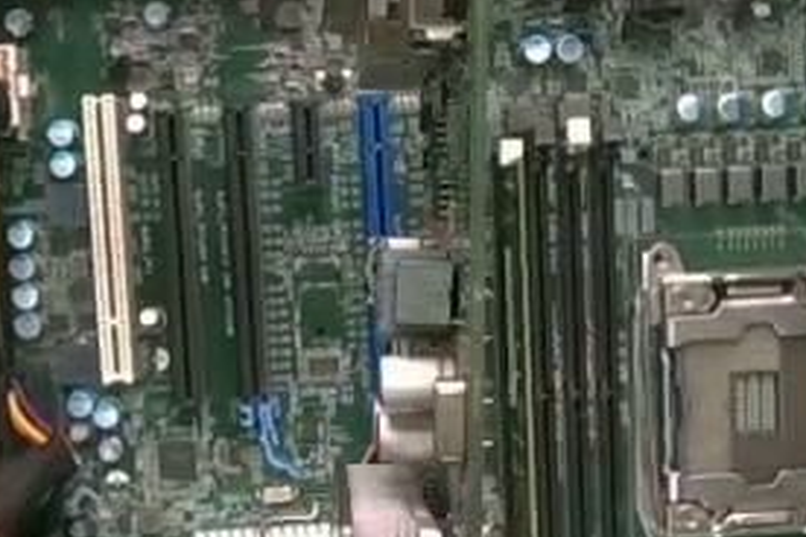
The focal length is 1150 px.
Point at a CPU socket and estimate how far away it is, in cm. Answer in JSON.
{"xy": [754, 366], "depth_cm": 35.6}
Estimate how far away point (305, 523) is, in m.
0.36
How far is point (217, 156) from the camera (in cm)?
34.9
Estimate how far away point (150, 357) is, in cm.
35.3
